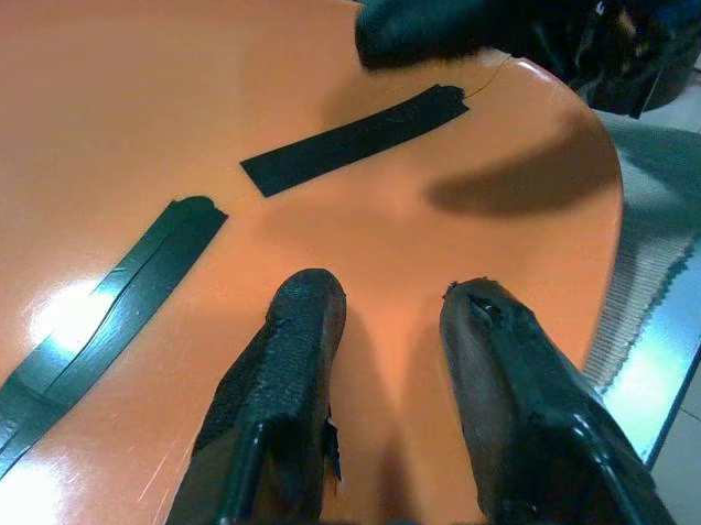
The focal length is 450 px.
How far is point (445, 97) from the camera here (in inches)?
6.55

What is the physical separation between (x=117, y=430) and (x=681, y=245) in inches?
5.84

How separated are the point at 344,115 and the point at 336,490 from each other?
0.404ft

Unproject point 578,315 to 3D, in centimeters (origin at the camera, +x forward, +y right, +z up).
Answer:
(11.1, 5.7, -1.3)

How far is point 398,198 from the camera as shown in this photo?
142 millimetres

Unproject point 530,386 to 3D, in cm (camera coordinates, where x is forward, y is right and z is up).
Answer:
(6.3, 2.6, -1.8)

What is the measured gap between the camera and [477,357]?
0.252ft

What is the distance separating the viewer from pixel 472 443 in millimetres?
79

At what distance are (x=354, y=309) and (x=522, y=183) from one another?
0.062 meters

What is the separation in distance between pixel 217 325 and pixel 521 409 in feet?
0.239

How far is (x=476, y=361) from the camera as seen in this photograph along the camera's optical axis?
77mm

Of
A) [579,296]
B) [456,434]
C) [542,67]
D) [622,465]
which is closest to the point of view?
[622,465]

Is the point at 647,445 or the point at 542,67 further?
the point at 542,67

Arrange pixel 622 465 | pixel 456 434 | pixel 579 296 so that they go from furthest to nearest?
pixel 579 296 > pixel 456 434 > pixel 622 465

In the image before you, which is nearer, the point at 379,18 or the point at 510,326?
the point at 510,326

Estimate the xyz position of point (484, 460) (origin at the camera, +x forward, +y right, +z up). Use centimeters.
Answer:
(7.3, 2.2, -3.2)

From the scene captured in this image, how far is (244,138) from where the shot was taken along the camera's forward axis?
0.154 metres

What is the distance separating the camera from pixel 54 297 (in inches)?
4.44

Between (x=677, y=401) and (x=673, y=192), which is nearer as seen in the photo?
(x=677, y=401)

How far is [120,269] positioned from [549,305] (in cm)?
11.2

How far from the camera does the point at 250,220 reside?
133mm

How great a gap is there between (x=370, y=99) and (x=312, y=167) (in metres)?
0.040

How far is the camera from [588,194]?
0.443 feet
